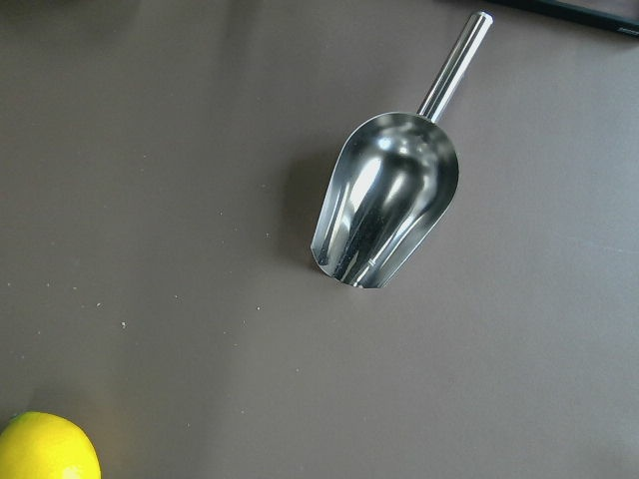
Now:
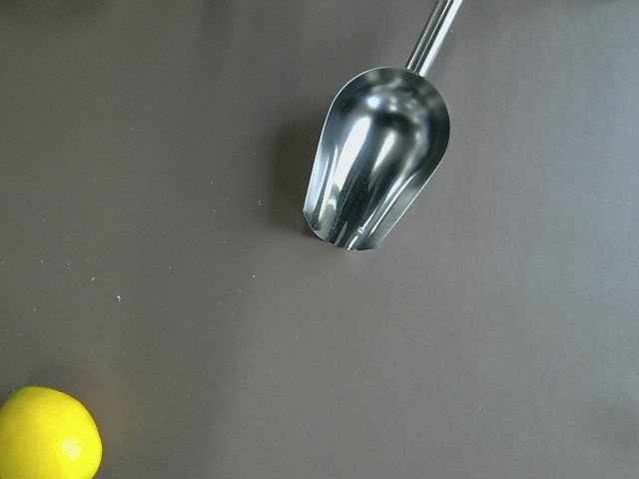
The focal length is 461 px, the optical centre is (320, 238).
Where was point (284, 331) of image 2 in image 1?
[286, 364]
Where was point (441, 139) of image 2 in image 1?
[450, 184]
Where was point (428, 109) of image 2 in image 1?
[438, 153]
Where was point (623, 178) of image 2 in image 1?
[624, 226]
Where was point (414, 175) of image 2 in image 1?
[423, 215]
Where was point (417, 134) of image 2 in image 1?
[426, 176]
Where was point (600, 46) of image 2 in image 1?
[606, 96]
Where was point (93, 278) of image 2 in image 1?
[99, 304]
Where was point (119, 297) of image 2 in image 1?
[124, 324]
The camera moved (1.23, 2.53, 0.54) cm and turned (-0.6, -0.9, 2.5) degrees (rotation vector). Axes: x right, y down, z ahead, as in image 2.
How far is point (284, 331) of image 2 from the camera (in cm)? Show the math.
In image 1: (286, 364)
Lens distortion: small
Corrected for the turn = (286, 364) rotated by (0.6, 0.9, -2.5) degrees = (299, 360)
Shift in y = 360 - 331 = 29 px
Pixels from centre = 360 - 238 = 122 px
Depth = (focal length * move down - pixels from centre * move ahead) / shift = (461 * 2.53 - 122 * 0.54) / 29 = (1166.33 - 65.88) / 29 = 1100.45 / 29 = 37.9 cm
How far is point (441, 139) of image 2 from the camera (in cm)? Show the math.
In image 1: (450, 184)
Lens distortion: small
Corrected for the turn = (450, 184) rotated by (0.6, 0.9, -2.5) degrees = (455, 173)
Shift in y = 173 - 139 = 34 px
Pixels from centre = 173 - 238 = -65 px
Depth = (focal length * move down - pixels from centre * move ahead) / shift = (461 * 2.53 - (-65) * 0.54) / 34 = (1166.33 - (-35.1)) / 34 = 1201.43 / 34 = 35.3 cm
